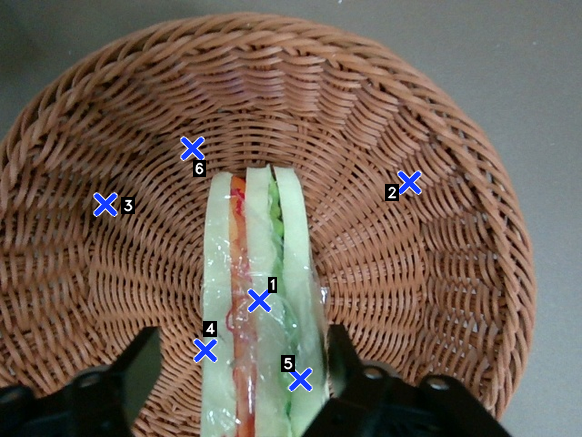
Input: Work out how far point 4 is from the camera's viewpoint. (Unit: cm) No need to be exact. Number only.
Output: 14
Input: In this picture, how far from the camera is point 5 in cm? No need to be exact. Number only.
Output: 13
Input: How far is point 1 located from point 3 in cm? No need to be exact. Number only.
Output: 13
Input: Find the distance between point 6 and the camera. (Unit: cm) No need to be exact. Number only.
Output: 20
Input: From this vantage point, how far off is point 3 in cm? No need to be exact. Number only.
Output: 22
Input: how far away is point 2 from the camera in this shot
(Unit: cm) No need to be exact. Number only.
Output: 20
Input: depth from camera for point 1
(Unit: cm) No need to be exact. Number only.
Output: 14
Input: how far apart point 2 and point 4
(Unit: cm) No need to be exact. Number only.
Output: 14
